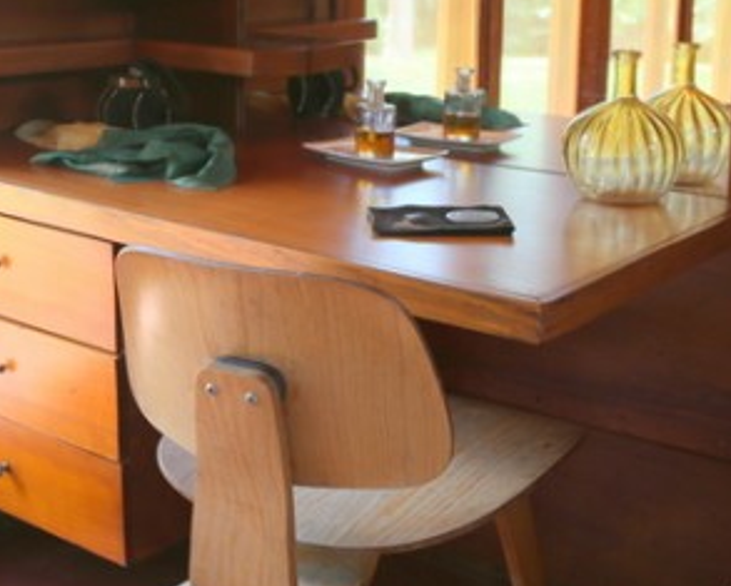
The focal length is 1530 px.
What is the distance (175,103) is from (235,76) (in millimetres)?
113

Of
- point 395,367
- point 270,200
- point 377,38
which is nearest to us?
point 395,367

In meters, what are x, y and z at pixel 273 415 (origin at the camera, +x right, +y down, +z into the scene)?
(-0.10, 0.13, 1.61)

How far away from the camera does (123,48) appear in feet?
8.73

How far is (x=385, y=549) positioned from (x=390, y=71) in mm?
1106

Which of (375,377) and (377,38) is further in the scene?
(377,38)

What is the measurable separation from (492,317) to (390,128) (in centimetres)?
70

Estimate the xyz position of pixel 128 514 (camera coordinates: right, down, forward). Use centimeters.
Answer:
(-34, 32, 222)

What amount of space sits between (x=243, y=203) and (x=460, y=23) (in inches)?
25.0

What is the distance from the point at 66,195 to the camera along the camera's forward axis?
2113mm

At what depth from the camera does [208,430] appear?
1.67 metres

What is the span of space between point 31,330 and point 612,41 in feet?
3.22

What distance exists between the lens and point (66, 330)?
220cm

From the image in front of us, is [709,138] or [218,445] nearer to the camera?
[218,445]

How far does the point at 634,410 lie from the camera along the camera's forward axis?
2342 millimetres

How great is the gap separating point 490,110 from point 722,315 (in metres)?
0.53

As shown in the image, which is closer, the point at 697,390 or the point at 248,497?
the point at 248,497

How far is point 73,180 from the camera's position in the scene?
220cm

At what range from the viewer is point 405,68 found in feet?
8.55

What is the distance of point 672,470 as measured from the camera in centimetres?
233

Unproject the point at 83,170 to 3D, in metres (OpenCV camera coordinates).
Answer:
(-0.42, -0.18, 2.24)

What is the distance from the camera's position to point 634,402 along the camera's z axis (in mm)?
2340

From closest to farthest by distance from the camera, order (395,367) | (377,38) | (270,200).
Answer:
1. (395,367)
2. (270,200)
3. (377,38)
